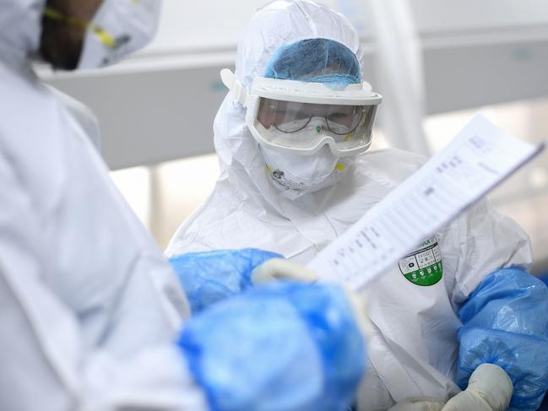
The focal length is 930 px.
- In the real world, how long is the clear safety goggles (feet)? Reply in plain English.
- I'd put the clear safety goggles at 0.6 ft.
- In the real world, how long is the white paper document (feet)? Reply in plain English.
- I'd put the white paper document at 0.8 ft.
- How far away from the viewer does the clear safety goggles sit (feet)? Reply in plain English.
- 4.1 ft or so.
- The white paper document seen at <425, 203> to the clear safety goggles seen at <307, 115>, how far (feet)? Reply in plain English.
- Looks like 1.0 ft.
- Between the white paper document and the blue surgical cap, which is further from where the shot was taken? Reply in plain English.
- The blue surgical cap lies farther out.
- Taking depth into account, what's the distance between the blue surgical cap seen at <315, 62> and the white face mask seen at <301, 169> (feet)? Reply in plain English.
- They're about 0.5 ft apart.
